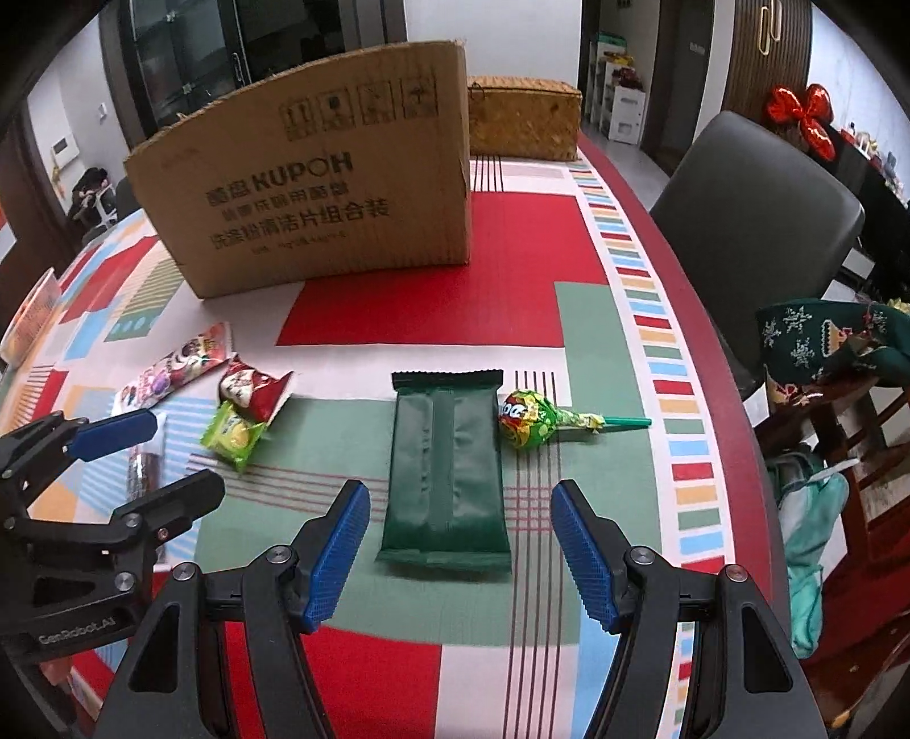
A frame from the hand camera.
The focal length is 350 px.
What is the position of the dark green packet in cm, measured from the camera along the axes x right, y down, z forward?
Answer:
[-0.5, 3.3, 14.2]
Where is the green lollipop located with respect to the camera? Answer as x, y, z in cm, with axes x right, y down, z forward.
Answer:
[2.8, 1.3, 14.0]
